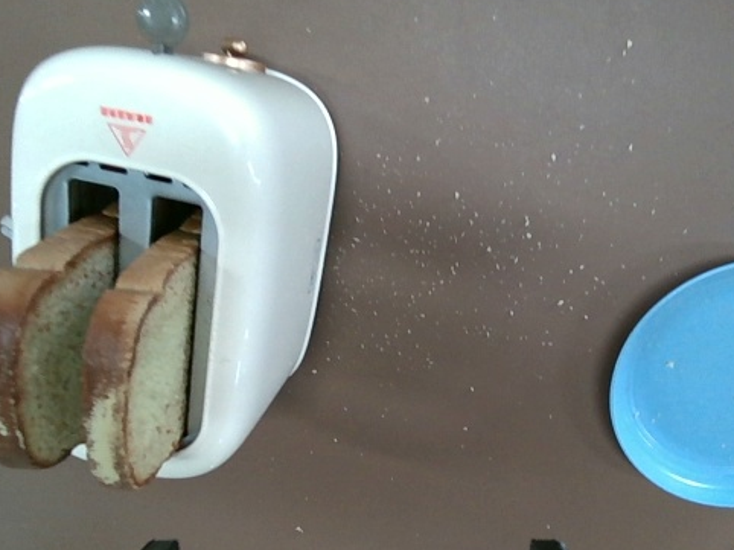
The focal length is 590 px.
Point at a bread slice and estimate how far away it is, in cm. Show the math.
Location: (35, 305)
Edge pixels: (10, 465), (56, 234)
Span in pixels = sqrt((56 - 10)**2 + (465 - 234)**2) = 236 px
Real span ~ 10.3 cm
Depth = focal length * real span / span in pixels = 590 * 10.3 / 236 = 25.8 cm
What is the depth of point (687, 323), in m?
0.43
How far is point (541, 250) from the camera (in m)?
0.43
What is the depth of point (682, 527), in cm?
49.6
